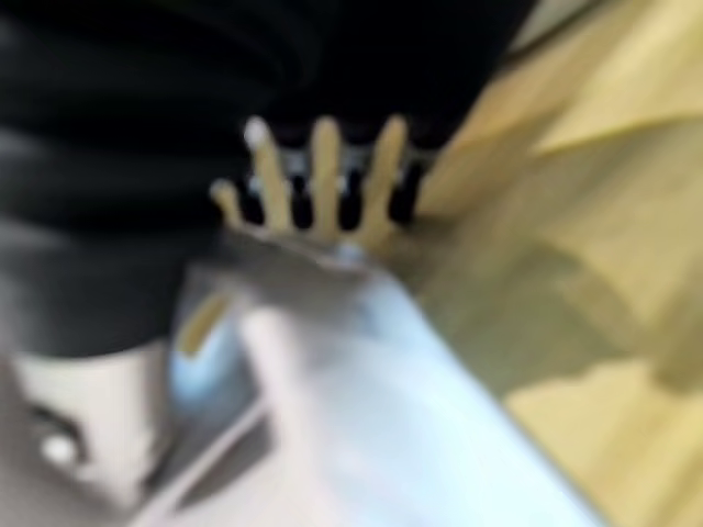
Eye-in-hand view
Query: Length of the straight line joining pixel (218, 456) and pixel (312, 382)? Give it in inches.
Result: 1.9 in
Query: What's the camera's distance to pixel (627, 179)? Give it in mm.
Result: 113 mm
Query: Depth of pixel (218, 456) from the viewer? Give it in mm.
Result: 115 mm
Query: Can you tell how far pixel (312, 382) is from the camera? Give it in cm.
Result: 9.5 cm
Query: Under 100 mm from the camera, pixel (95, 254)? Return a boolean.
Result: True
